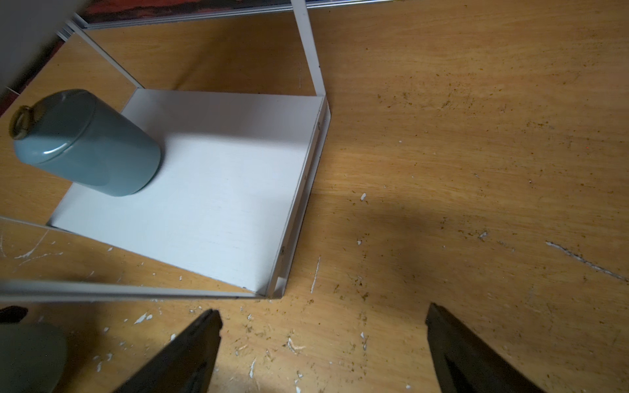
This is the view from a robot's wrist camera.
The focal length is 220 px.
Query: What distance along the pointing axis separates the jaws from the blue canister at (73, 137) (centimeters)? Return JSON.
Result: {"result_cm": 11.6}
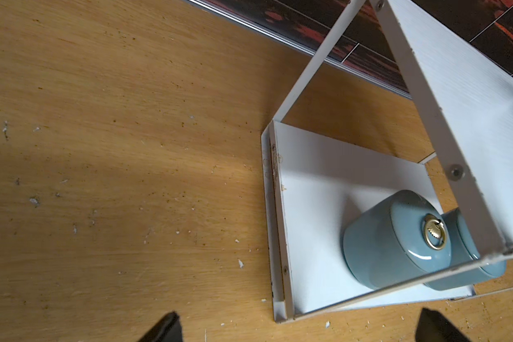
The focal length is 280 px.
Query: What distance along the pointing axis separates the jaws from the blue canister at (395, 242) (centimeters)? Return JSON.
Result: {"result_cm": 11.7}
